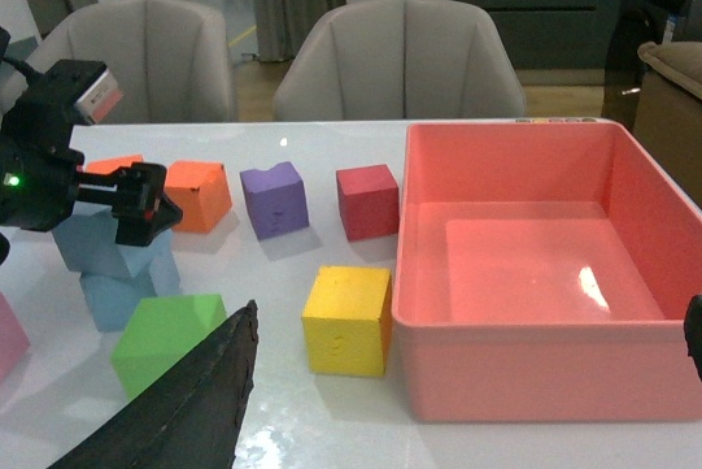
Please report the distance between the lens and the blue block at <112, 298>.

17 inches.

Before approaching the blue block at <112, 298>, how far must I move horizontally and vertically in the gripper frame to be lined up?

10 inches left, 9 inches down.

